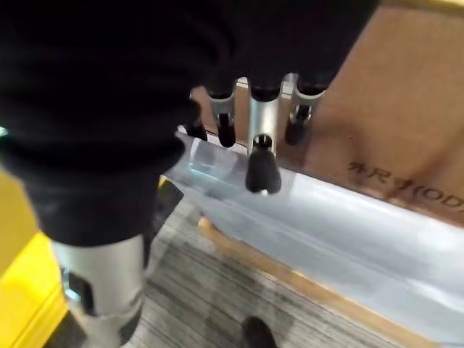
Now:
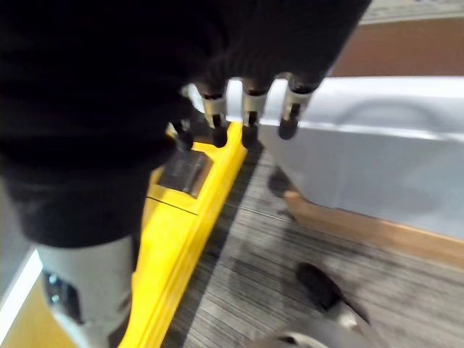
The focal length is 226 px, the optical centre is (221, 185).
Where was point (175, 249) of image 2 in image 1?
hidden
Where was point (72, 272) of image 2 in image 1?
on the gripper
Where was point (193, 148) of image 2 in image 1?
hidden
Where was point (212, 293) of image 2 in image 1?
hidden
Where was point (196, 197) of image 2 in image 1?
hidden
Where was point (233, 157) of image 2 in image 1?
hidden
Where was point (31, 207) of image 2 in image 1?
on the gripper
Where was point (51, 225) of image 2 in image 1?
on the gripper
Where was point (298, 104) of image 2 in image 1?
on the gripper
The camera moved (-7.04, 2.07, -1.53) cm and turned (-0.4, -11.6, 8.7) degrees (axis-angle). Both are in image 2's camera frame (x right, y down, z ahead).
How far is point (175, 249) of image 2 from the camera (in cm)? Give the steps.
In image 1: hidden, so can't triangulate
Depth ~ 48.0 cm
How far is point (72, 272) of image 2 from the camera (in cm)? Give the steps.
In image 1: it moves with the camera, so can't triangulate
Depth ~ 6.7 cm
